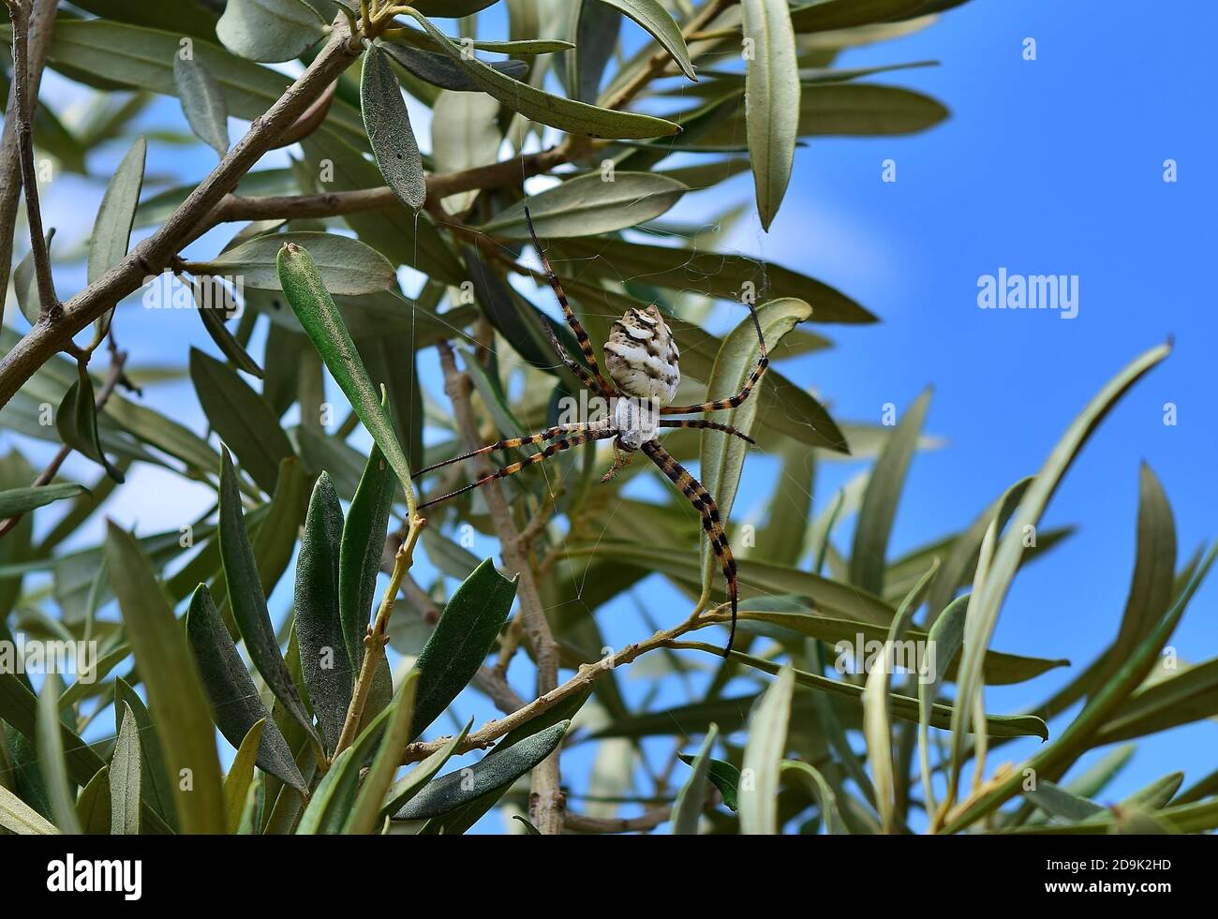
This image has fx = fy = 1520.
<question>Tell me how far into the scene the green leaf at [896, 703] sits, measured from the camera. Give it in inches. No need to be exact.</question>
<answer>9</answer>
<question>distance from camera to the olive leaf at [391, 131]? Give it in inches. No need to be exact.</question>
<answer>9</answer>
<question>I want to know how far pixel [723, 447] is from the camera. Give it in inches. No need to be exact.</question>
<answer>10</answer>
<question>depth of pixel [646, 335]
Give it in inches. No need to be exact.</question>
<answer>11</answer>
<question>Depth reading at pixel [762, 581]? Give it in inches. No need to be exact.</question>
<answer>12</answer>
<question>distance from camera to pixel [14, 751]? Give it in inches. No need to be exact.</question>
<answer>9</answer>
